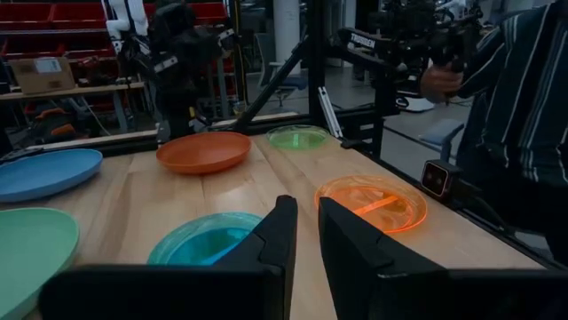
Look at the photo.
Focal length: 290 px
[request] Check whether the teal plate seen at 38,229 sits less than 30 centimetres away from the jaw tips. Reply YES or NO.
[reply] NO
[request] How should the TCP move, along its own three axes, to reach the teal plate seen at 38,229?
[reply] left by 34.3 centimetres, down by 15.9 centimetres and forward by 23.0 centimetres
